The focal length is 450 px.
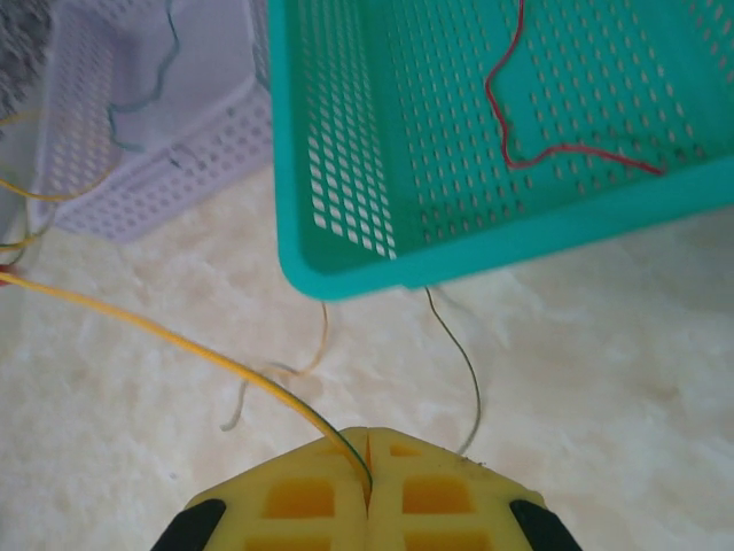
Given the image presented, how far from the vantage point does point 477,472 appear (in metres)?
0.07

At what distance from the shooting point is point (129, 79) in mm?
552

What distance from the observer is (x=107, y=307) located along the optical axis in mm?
426

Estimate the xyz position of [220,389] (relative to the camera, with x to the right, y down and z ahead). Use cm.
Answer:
(-11.4, 8.5, 34.9)

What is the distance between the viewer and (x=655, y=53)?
274 mm

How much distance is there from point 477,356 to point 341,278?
0.373 feet

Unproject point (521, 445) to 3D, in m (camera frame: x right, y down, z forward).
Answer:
(0.085, 0.091, 0.247)

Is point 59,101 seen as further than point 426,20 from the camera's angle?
Yes

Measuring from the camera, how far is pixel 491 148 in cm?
30.6

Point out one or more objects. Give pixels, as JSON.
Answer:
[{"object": "yellow cable", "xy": [171, 336]}]

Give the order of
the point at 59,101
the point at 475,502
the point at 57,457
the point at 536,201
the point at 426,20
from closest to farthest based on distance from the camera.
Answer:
the point at 475,502
the point at 536,201
the point at 426,20
the point at 57,457
the point at 59,101

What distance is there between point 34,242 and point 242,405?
0.40 metres

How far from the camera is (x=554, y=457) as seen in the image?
23.8 cm

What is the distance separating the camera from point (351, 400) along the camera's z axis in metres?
0.30

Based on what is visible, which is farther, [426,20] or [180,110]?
[180,110]

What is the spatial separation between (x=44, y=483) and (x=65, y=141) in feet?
1.07

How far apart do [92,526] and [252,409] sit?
0.18 m

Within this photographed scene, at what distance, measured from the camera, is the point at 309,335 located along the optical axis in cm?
32.9
